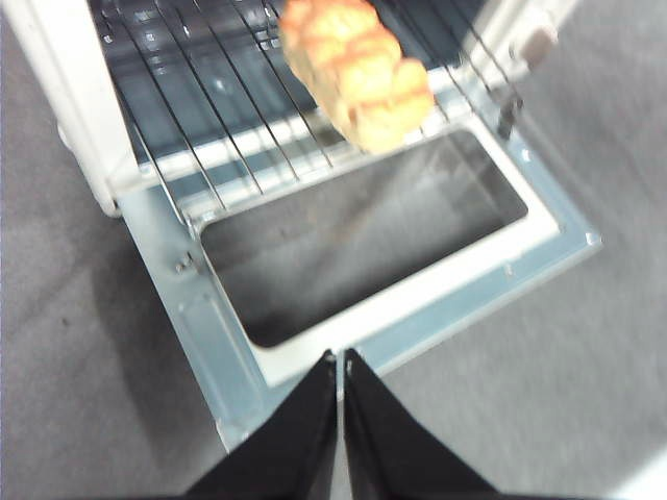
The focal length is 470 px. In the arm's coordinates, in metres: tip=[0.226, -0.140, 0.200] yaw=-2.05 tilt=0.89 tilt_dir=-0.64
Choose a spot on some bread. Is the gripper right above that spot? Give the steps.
Bread: pixel (371, 91)
Where the gripper would land: (287, 440)
Error right in the image ≈ 0.028 m
Error up in the image ≈ 0.165 m
Image right, in the arm's axes = (cos(yaw), sin(yaw)) = (cos(-2.05), sin(-2.05)) = (-0.461, -0.887)
Image up, in the arm's axes = (-sin(yaw), cos(yaw)) = (0.887, -0.461)
Move = error right × image right + error up × image up = 0.028 × (-0.461, -0.887) + 0.165 × (0.887, -0.461) = (0.133, -0.101) m
New position = tip + move = (0.226, -0.140) + (0.133, -0.101) = (0.359, -0.241) m
Length of the move = √(0.133² + (-0.101)²) = 0.167 m
Lined up (within 0.02 m)? 0.167 ≥ 0.02, so no
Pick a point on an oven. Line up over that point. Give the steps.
Oven: pixel (290, 245)
Where the gripper would land: (287, 440)
Error right in the image ≈ -0.005 m
Error up in the image ≈ 0.129 m
Image right, in the arm's axes = (cos(yaw), sin(yaw)) = (cos(-2.05), sin(-2.05)) = (-0.461, -0.887)
Image up, in the arm's axes = (-sin(yaw), cos(yaw)) = (0.887, -0.461)
Move = error right × image right + error up × image up = -0.005 × (-0.461, -0.887) + 0.129 × (0.887, -0.461) = (0.117, -0.055) m
New position = tip + move = (0.226, -0.140) + (0.117, -0.055) = (0.343, -0.195) m
Length of the move = √(0.117² + (-0.055)²) = 0.129 m
Lined up before moving (within 0.02 m)? 0.129 ≥ 0.02, so no
